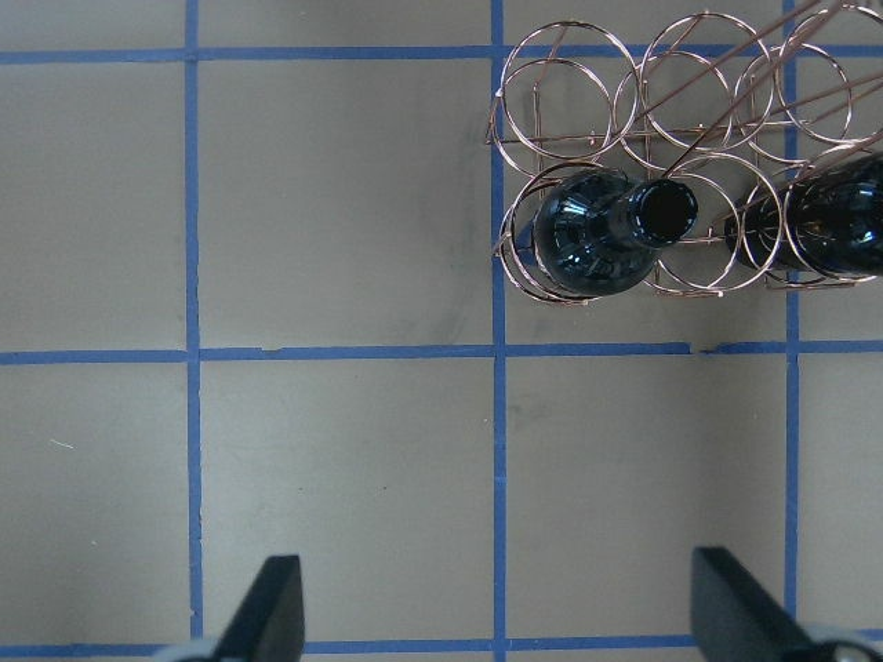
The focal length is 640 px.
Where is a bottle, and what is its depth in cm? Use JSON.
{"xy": [602, 226], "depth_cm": 31.5}
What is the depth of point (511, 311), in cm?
51.3
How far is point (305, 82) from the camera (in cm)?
50.6
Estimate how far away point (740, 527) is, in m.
0.519
